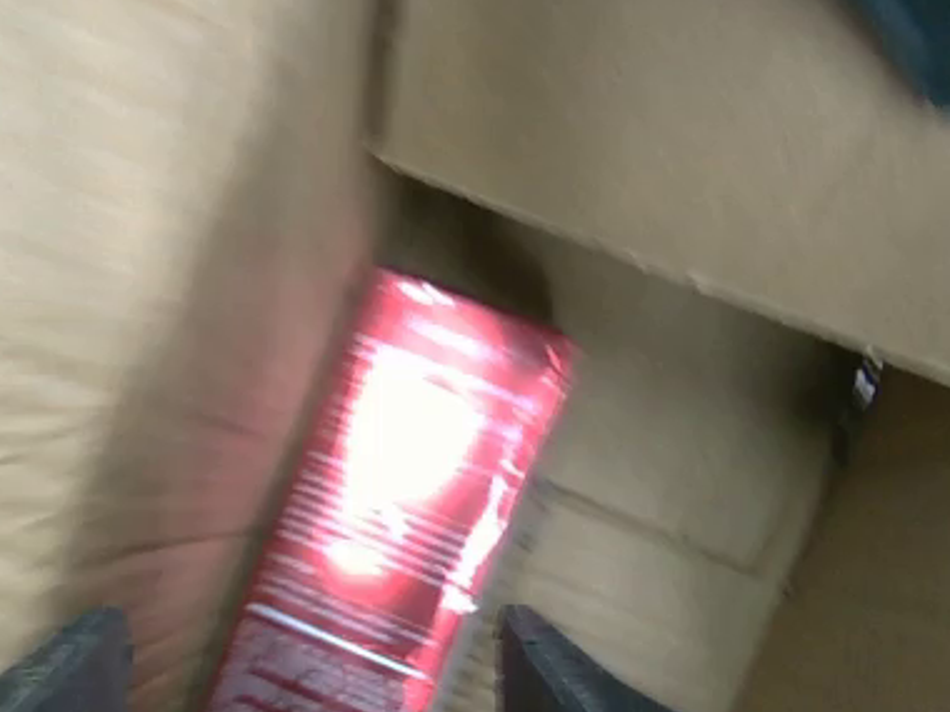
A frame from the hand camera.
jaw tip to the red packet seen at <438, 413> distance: 10.8 centimetres
